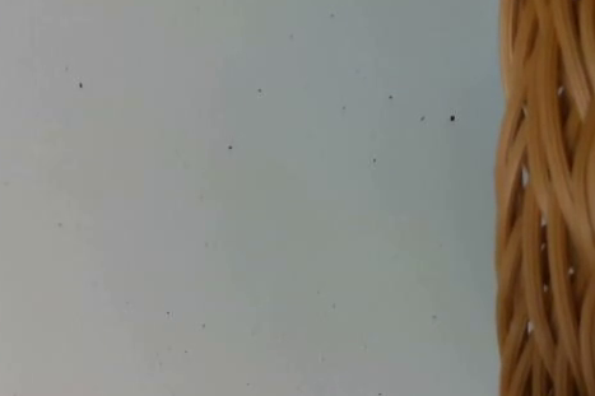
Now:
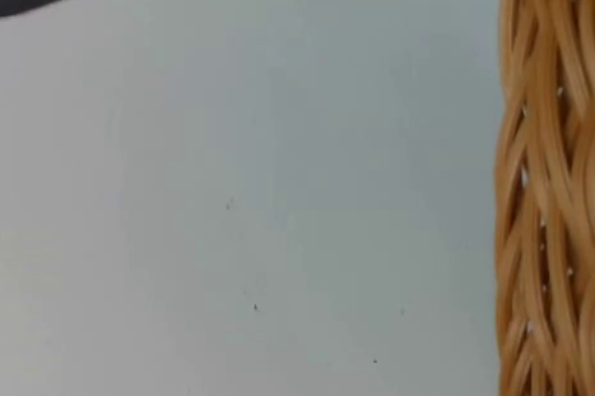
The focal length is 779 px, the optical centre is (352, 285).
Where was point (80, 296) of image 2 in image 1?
out of view
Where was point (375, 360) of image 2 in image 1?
[230, 154]
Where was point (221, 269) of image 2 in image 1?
[35, 48]
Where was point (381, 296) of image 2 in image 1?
[233, 79]
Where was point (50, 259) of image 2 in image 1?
out of view
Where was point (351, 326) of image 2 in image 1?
[200, 115]
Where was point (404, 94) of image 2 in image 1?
out of view
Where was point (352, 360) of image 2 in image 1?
[204, 155]
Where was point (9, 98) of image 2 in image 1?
out of view
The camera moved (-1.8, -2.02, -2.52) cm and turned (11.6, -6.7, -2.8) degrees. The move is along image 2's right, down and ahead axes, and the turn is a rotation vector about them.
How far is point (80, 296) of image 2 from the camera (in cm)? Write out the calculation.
Match in image 1: out of view, so can't triangulate
Depth by eye ~ 28.1 cm
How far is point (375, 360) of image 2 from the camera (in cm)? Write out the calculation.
Match in image 1: (230, 154)
Lens distortion: small
Corrected for the turn = (230, 154) rotated by (-11.6, 6.7, 2.8) degrees = (326, 310)
Shift in y = 310 - 360 = -50 px
Pixels from centre = 310 - 285 = 25 px
Depth = (focal length * move down - pixels from centre * move ahead) / shift = (779 * (-2.02) - 25 * (-2.52)) / (-50) = (-1573.58 - (-63)) / (-50) = -1510.58 / (-50) = 30.2 cm
